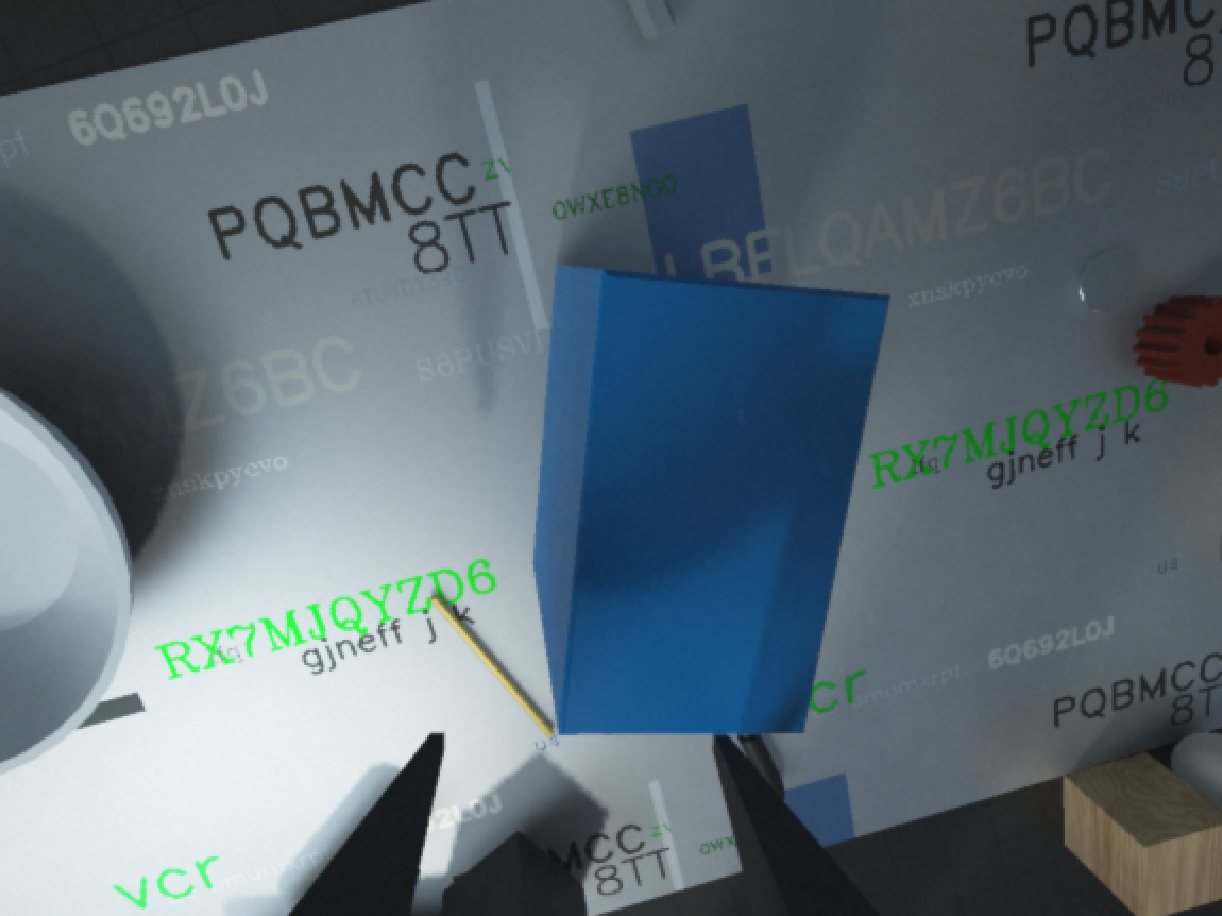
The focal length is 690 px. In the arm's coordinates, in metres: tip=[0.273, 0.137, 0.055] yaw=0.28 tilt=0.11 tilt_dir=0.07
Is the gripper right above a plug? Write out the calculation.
Plug: pixel (761, 759)
Where the gripper would land: (553, 604)
Offset right in the image ~ 0.072 m
Offset up in the image ~ -0.058 m
Image right, in the arm's axes = (cos(yaw), sin(yaw)) = (cos(0.28), sin(0.28)) = (0.961, 0.276)
Image up, in the arm's axes = (-sin(yaw), cos(yaw)) = (-0.276, 0.961)
Move = offset right * image right + offset up * image up = 0.072 * (0.961, 0.276) + (-0.058) * (-0.276, 0.961) = (0.085, -0.036) m
Goal = tip + move = (0.273, 0.137) + (0.085, -0.036) = (0.358, 0.101) m
Distance to move = sqrt(0.085**2 + (-0.036)**2) = 0.092 m
Lined up (within 0.02 m)? 0.092 >= 0.02, so no
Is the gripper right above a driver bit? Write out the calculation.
Driver bit: pixel (491, 666)
Where the gripper would land: (553, 604)
Offset right in the image ~ -0.020 m
Offset up in the image ~ -0.019 m
Image right, in the arm's axes = (cos(yaw), sin(yaw)) = (cos(0.28), sin(0.28)) = (0.961, 0.276)
Image up, in the arm's axes = (-sin(yaw), cos(yaw)) = (-0.276, 0.961)
Move = offset right * image right + offset up * image up = -0.020 * (0.961, 0.276) + (-0.019) * (-0.276, 0.961) = (-0.014, -0.024) m
Goal = tip + move = (0.273, 0.137) + (-0.014, -0.024) = (0.259, 0.113) m
Distance to move = sqrt((-0.014)**2 + (-0.024)**2) = 0.028 m
Lined up (within 0.02 m)? 0.028 >= 0.02, so no
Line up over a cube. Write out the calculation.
Cube: pixel (515, 906)
Where the gripper would land: (553, 604)
Offset right in the image ~ -0.014 m
Offset up in the image ~ -0.089 m
Image right, in the arm's axes = (cos(yaw), sin(yaw)) = (cos(0.28), sin(0.28)) = (0.961, 0.276)
Image up, in the arm's axes = (-sin(yaw), cos(yaw)) = (-0.276, 0.961)
Move = offset right * image right + offset up * image up = -0.014 * (0.961, 0.276) + (-0.089) * (-0.276, 0.961) = (0.011, -0.089) m
Goal = tip + move = (0.273, 0.137) + (0.011, -0.089) = (0.284, 0.048) m
Distance to move = sqrt(0.011**2 + (-0.089)**2) = 0.090 m
Lined up before moving (within 0.02 m)? 0.090 >= 0.02, so no
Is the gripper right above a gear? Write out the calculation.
Gear: pixel (1195, 338)
Where the gripper would land: (553, 604)
Offset right in the image ~ 0.194 m
Offset up in the image ~ 0.087 m
Image right, in the arm's axes = (cos(yaw), sin(yaw)) = (cos(0.28), sin(0.28)) = (0.961, 0.276)
Image up, in the arm's axes = (-sin(yaw), cos(yaw)) = (-0.276, 0.961)
Move = offset right * image right + offset up * image up = 0.194 * (0.961, 0.276) + 0.087 * (-0.276, 0.961) = (0.162, 0.137) m
Goal = tip + move = (0.273, 0.137) + (0.162, 0.137) = (0.435, 0.274) m
Distance to move = sqrt(0.162**2 + 0.137**2) = 0.212 m
Lined up (within 0.02 m)? 0.212 >= 0.02, so no
